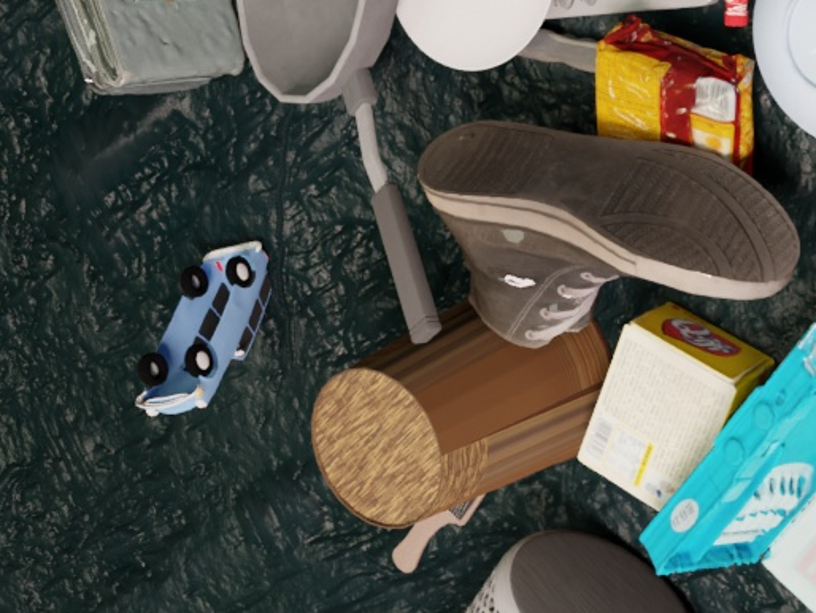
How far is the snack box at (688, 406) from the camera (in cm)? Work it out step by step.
Endpoints: (713, 324), (608, 482)
Physical span: about 11.8 cm
Span in pixels = sqrt((713 - 608)^2 + (482 - 324)^2) = 190 px
Focal length: about 1460 px
Depth = focal length * physical span / span in pixels = 1460 * 11.8 / 190 = 90.7 cm
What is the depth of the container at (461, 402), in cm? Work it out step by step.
Endpoints: (318, 467), (608, 347)
Physical span: about 20.0 cm
Span in pixels = sqrt((608 - 318)^2 + (467 - 347)^2) = 314 px
Depth = focal length * physical span / span in pixels = 1460 * 20.0 / 314 = 93.0 cm
